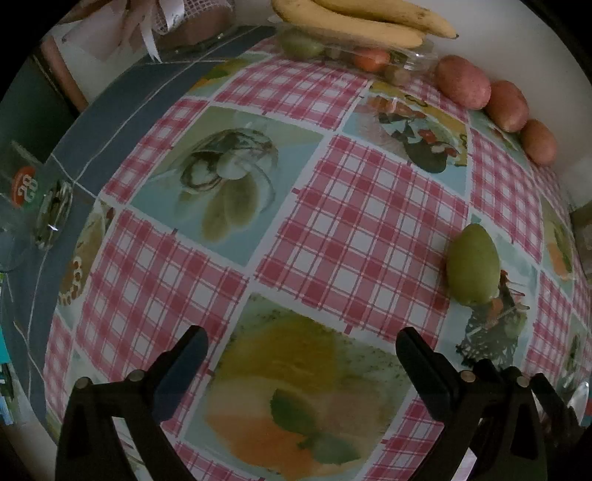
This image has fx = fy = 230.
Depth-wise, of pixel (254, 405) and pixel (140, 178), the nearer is pixel (254, 405).
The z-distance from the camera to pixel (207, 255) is 5.2 inches.
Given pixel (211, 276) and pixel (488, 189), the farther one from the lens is pixel (488, 189).
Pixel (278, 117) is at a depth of 6.2 inches.
